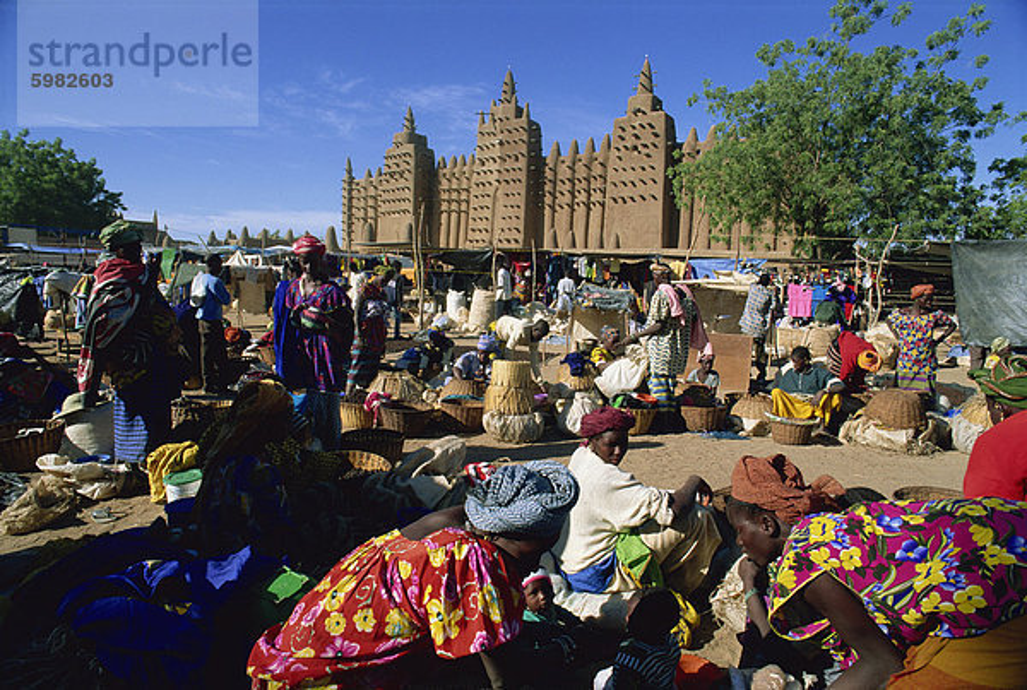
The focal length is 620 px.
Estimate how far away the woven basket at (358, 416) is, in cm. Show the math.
Endpoints: (340, 416), (372, 416)
Physical span ≈ 30.8 cm
Span in the image = 372 − 340 = 32 px
Depth = focal length × physical span / span in the image = 620 × 30.8 / 32 = 596.8 cm
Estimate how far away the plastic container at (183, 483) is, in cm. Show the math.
Endpoints: (163, 484), (202, 476)
Physical span ≈ 21.6 cm
Span in the image = √((202 − 163)² + (484 − 476)²) = 40 px
Depth = focal length × physical span / span in the image = 620 × 21.6 / 40 = 334.8 cm
